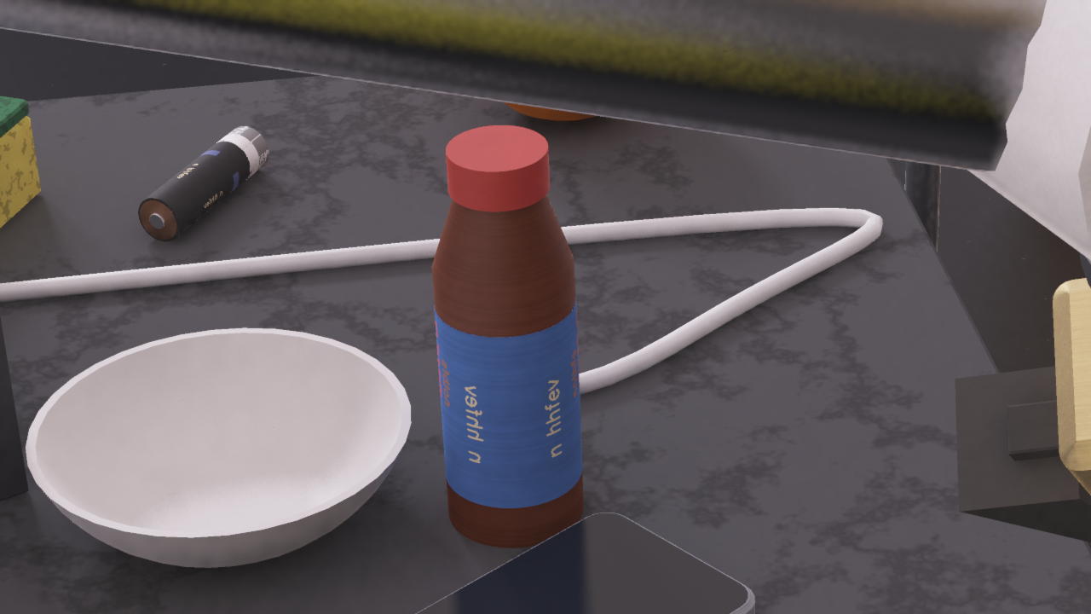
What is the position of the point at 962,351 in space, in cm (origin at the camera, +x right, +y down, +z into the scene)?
(14.3, 1.5, 92.2)

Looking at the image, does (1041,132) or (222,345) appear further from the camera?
(222,345)

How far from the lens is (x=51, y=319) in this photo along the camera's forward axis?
37.98 inches

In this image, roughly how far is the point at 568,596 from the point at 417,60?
1.370 ft

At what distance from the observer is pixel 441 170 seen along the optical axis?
1054 millimetres

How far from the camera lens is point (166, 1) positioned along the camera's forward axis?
0.39 m

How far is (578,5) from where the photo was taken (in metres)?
0.39

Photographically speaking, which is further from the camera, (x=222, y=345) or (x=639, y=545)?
(x=222, y=345)

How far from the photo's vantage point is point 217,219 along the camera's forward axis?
102.5cm

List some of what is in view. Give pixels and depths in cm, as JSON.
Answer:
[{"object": "bowl", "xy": [220, 444], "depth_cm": 88.1}]

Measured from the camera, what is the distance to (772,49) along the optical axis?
0.40 m

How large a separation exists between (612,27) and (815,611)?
1.412 feet

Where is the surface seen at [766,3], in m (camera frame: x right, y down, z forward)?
(0.033, -0.045, 0.397)

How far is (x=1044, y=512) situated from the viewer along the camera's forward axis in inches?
23.99

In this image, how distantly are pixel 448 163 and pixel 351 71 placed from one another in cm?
38.2

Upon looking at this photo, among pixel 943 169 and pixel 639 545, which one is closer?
pixel 639 545

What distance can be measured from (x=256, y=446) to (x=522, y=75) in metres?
0.49

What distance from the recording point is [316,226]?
1.02 meters
